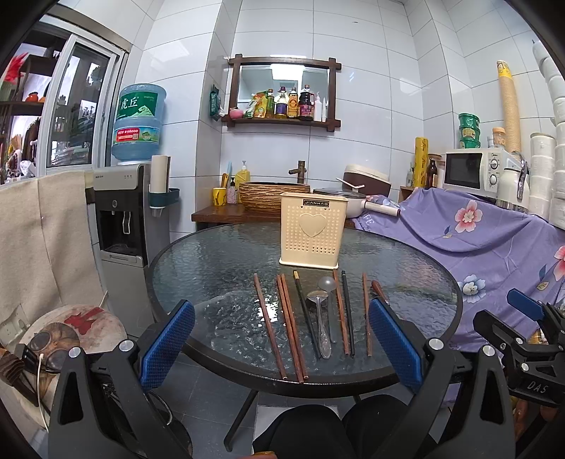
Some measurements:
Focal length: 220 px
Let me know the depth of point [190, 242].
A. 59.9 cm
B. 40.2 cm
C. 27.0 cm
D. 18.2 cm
A. 59.9 cm
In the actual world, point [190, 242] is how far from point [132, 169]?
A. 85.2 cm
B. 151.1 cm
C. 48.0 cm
C. 48.0 cm
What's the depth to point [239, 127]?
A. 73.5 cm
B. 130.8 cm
B. 130.8 cm
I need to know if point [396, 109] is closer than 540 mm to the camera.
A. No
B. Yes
A. No
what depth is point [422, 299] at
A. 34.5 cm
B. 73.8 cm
A. 34.5 cm
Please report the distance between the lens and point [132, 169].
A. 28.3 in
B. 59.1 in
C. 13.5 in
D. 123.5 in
A. 28.3 in
